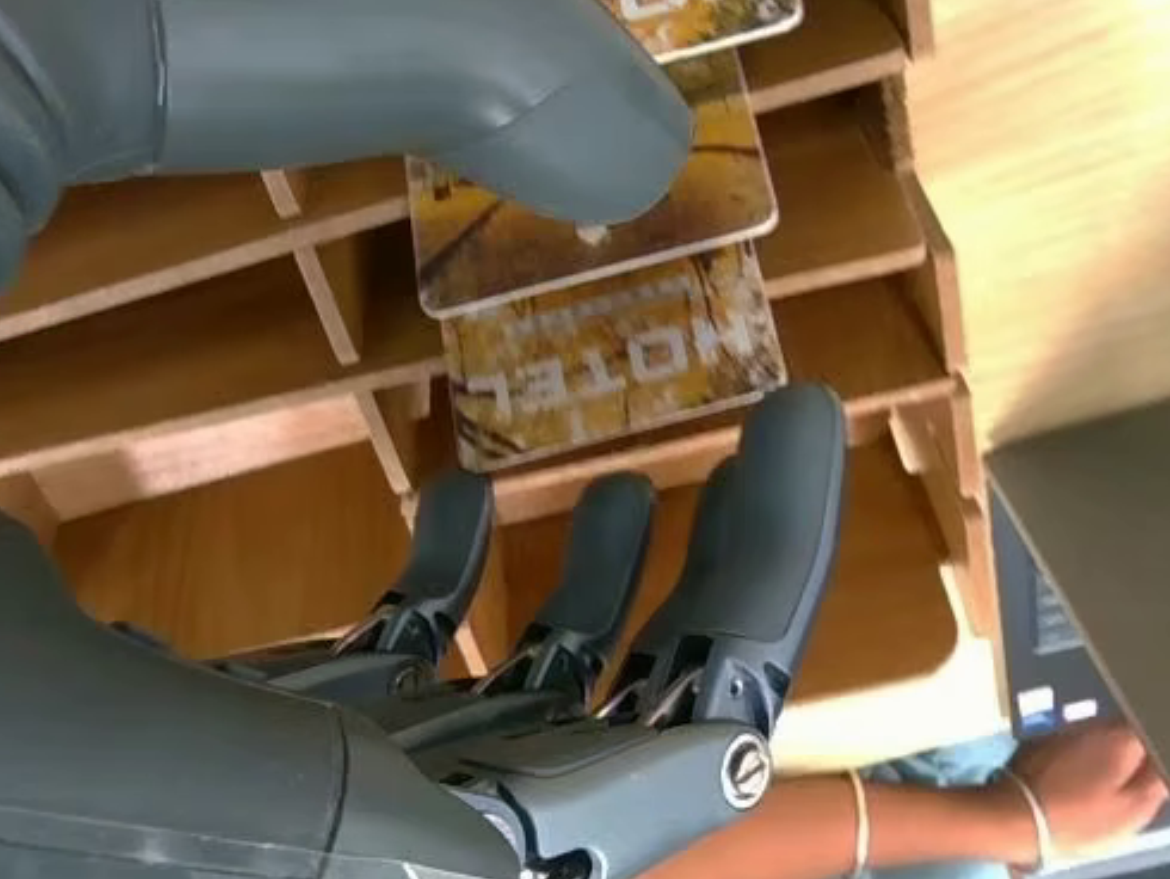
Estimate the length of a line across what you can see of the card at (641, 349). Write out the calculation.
Actual size ≈ 5.4 cm
Opposite edges: (454, 399), (770, 316)
Apparent size = √((770 - 454)² + (399 - 316)²) = 327 px
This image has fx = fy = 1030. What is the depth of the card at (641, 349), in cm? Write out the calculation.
Distance from the camera = focal length × actual size / apparent size = 1030 × 5.4 / 327 = 17.0 cm
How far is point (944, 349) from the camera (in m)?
0.182
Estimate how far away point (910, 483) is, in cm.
23.0
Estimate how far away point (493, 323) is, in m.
0.174
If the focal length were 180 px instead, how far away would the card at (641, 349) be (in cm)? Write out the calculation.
Distance from the camera = focal length × actual size / apparent size = 180 × 5.4 / 327 = 3.0 cm
